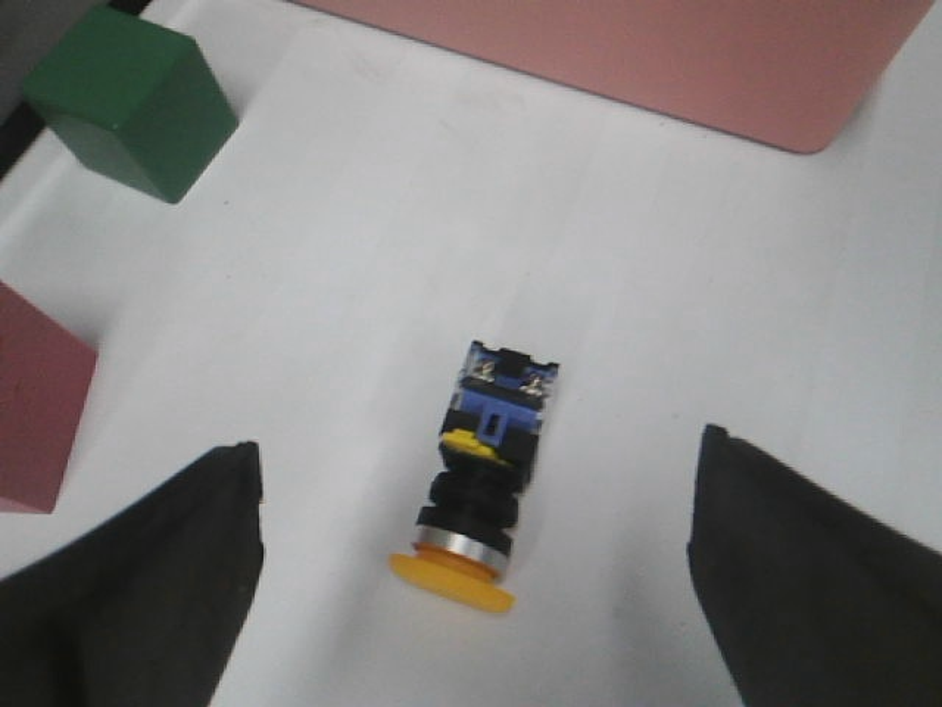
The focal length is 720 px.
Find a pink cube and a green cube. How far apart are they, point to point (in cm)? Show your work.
Pink cube: pixel (47, 367), depth ~ 24.4 cm
Green cube: pixel (125, 89), depth ~ 26.5 cm
Offset across the image ~ 10.1 cm
Depth offset = 26.5 - 24.4 = 2.1 cm
Total distance = sqrt(offset across the image**2 + depth offset**2) = sqrt(10.1**2 + 2.1**2) = 10.3 cm
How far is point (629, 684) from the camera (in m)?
0.22
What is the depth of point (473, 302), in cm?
27.4
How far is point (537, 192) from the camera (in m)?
0.29
